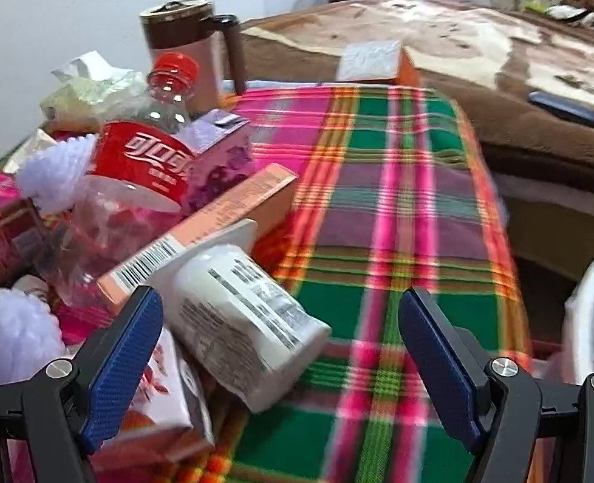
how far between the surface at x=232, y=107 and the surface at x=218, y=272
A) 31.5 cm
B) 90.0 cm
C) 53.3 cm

A

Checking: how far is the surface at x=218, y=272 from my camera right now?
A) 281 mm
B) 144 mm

B

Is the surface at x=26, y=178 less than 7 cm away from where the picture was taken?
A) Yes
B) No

B

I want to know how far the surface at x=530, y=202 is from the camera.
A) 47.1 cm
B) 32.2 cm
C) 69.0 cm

A

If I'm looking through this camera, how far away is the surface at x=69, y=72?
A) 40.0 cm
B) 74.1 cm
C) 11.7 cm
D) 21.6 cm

A

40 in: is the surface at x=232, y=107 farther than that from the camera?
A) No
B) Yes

A

